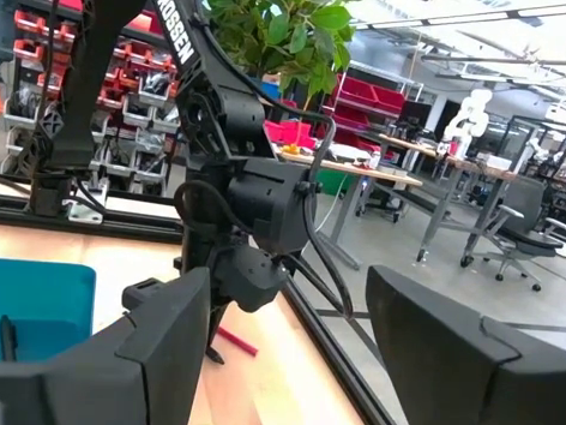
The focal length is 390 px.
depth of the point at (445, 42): 5.34m
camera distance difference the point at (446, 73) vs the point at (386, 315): 5.39m
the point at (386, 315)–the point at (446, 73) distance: 6.12m
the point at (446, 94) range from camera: 5.47m
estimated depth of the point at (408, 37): 5.35m
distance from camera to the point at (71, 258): 0.51m
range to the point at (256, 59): 0.50m
